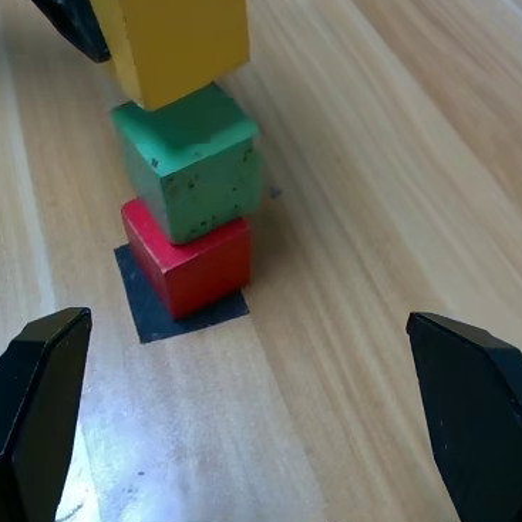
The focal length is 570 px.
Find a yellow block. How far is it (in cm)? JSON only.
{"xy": [168, 20], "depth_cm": 15.7}
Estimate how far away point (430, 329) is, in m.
0.121
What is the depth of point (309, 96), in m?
0.318
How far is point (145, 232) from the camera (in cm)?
22.4
